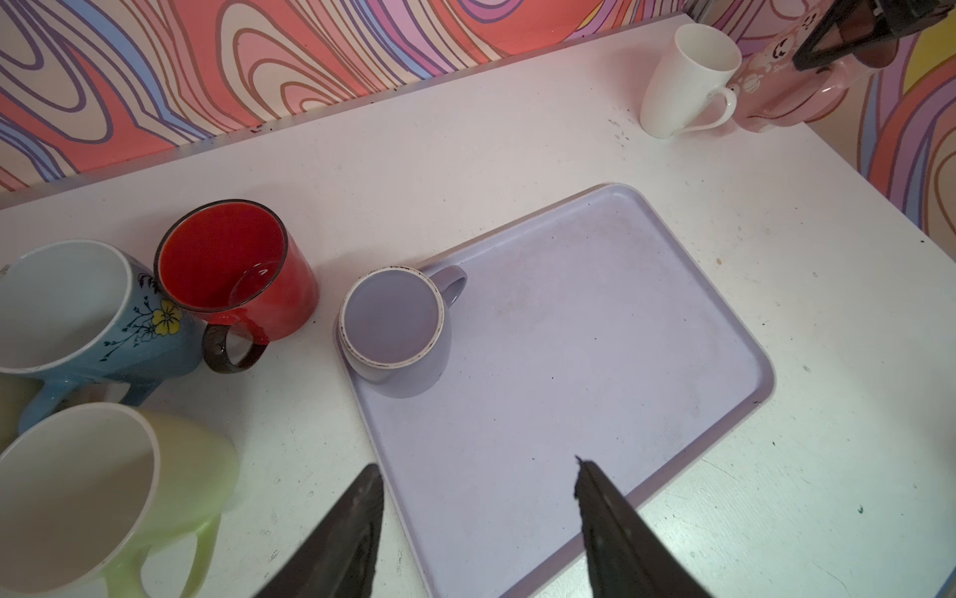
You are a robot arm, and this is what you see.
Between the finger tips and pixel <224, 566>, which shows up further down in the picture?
pixel <224, 566>
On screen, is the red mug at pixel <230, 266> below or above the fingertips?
above
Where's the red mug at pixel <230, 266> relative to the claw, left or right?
left
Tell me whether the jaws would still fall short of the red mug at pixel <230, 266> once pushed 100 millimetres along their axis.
yes
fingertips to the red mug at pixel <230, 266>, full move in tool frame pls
left 222 millimetres; down 27 millimetres; forward 220 millimetres
